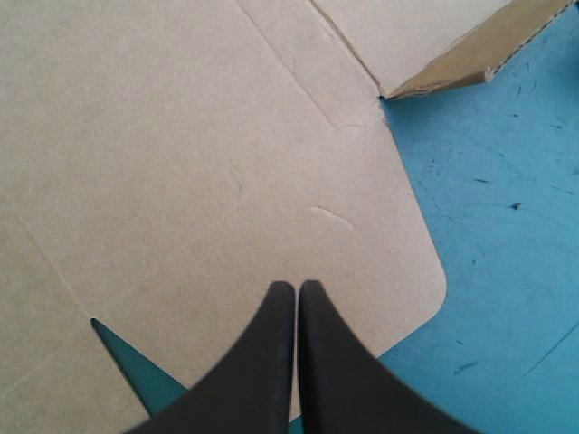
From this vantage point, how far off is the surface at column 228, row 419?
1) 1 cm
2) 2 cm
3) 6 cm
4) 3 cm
3)
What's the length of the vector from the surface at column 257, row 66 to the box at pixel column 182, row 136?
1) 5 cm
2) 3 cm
1)
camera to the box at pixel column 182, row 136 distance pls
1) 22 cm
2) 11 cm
1)
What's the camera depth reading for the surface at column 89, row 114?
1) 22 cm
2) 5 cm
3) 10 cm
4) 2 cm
1)
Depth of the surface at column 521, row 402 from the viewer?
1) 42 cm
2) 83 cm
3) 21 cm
3)
